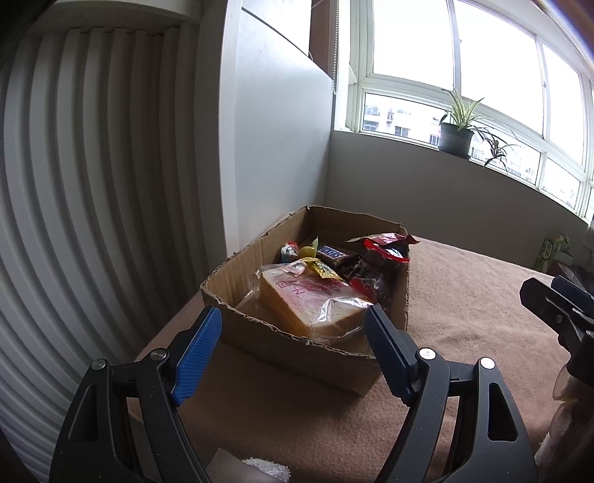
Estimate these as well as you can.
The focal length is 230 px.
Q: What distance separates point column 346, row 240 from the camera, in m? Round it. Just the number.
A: 0.37
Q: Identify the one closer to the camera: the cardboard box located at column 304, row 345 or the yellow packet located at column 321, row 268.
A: cardboard box
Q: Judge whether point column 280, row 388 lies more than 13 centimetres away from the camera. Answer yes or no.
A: yes
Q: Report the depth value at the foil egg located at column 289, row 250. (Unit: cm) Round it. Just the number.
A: 31
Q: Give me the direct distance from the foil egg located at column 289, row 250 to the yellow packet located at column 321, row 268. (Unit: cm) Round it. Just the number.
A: 8
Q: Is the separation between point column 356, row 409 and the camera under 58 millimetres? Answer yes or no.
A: no
